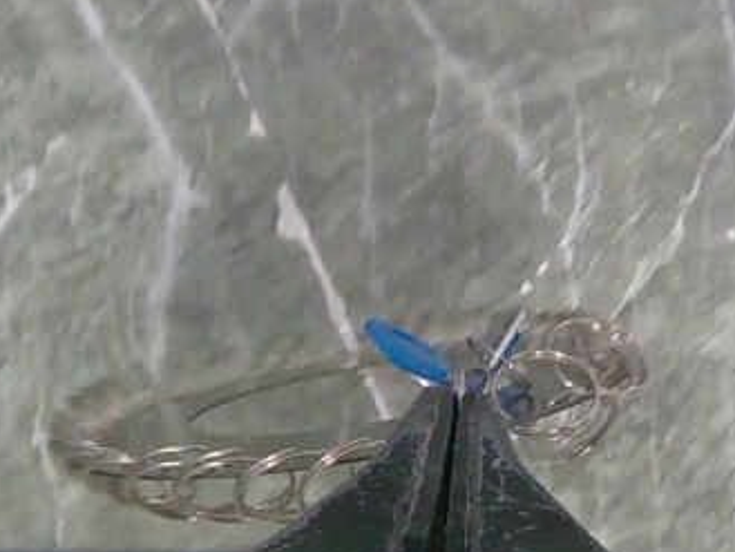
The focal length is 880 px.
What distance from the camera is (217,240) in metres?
0.325

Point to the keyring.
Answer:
[211, 472]

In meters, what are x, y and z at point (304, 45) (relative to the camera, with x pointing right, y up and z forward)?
(-0.023, 0.087, 0.341)

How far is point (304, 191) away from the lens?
331 mm

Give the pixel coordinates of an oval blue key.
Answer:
(407,351)

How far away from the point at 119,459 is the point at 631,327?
0.635 feet

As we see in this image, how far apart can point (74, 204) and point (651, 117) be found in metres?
0.223

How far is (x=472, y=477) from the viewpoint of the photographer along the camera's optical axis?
0.100 m

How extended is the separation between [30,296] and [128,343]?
0.036m

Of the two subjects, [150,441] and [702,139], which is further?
[702,139]

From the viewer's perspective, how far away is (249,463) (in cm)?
31.5

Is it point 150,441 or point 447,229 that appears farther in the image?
point 447,229

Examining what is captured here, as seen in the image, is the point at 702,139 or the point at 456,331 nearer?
the point at 456,331

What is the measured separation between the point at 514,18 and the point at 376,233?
0.106 m

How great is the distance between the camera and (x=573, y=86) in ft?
1.147

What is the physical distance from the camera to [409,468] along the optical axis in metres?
0.104

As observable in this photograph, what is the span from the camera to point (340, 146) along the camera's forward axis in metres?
0.336

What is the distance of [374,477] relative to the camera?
10.2 cm

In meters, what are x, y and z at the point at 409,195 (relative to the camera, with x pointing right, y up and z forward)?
(0.017, 0.030, 0.335)
